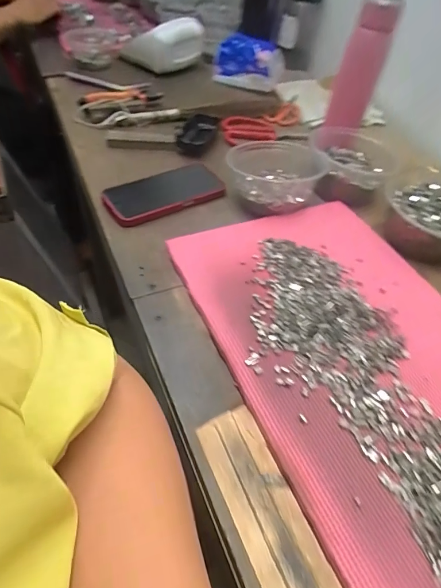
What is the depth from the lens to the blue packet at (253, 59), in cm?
80.0
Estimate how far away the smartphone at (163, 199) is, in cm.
52.6
